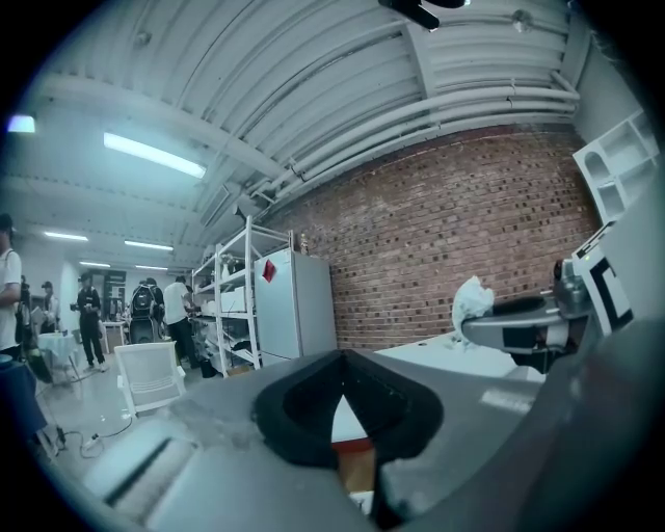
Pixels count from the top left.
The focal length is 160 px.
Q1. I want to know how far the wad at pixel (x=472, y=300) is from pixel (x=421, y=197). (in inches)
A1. The distance is about 53.0 inches.

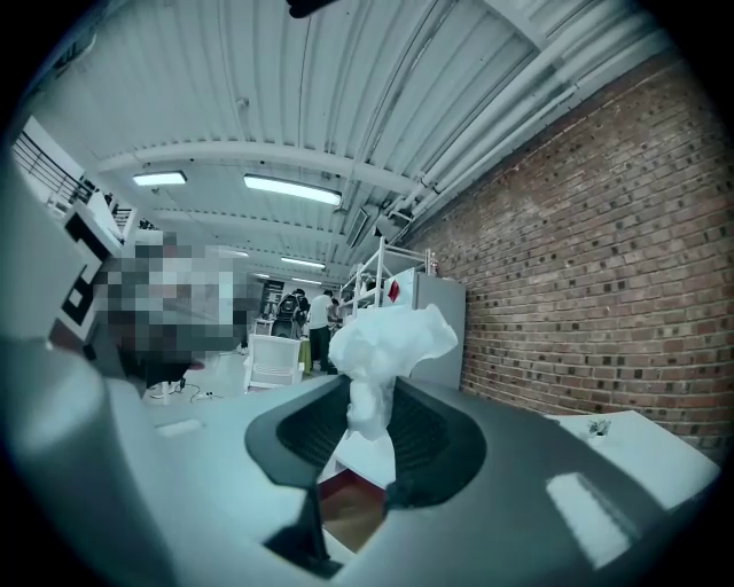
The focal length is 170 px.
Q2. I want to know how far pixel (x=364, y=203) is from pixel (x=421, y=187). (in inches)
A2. The distance is about 44.4 inches.

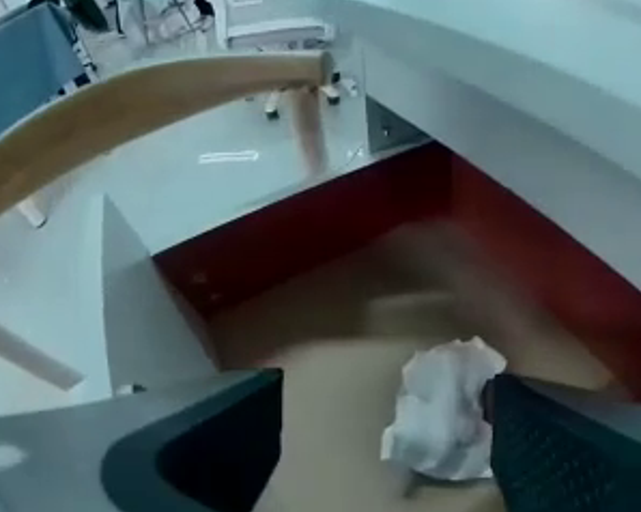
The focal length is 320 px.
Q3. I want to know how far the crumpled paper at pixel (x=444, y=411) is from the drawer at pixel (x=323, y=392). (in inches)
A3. The distance is about 3.9 inches.

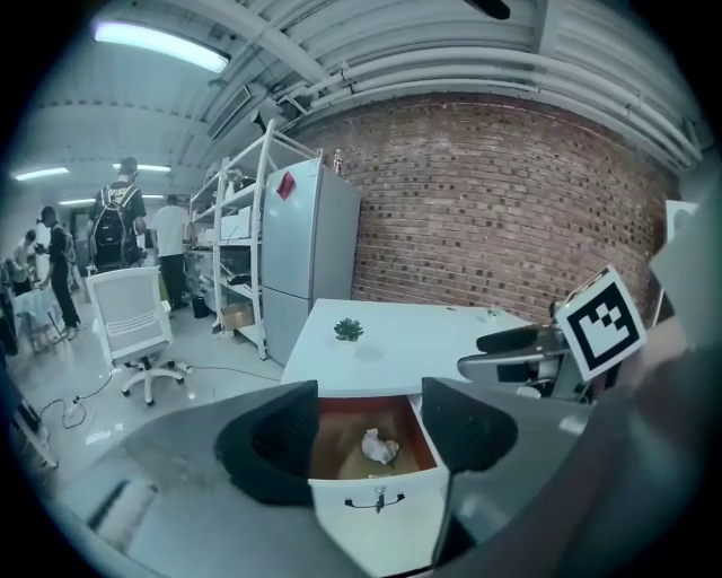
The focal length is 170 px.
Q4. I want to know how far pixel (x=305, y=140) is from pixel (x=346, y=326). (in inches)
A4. The distance is about 83.7 inches.

